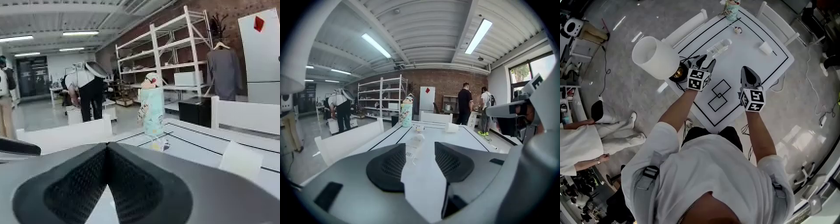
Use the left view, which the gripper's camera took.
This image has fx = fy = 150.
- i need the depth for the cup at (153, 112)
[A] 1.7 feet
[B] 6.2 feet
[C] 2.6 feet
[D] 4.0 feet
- A
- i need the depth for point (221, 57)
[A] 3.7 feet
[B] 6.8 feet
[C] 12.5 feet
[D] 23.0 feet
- B
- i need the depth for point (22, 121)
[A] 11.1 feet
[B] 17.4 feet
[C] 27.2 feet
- A
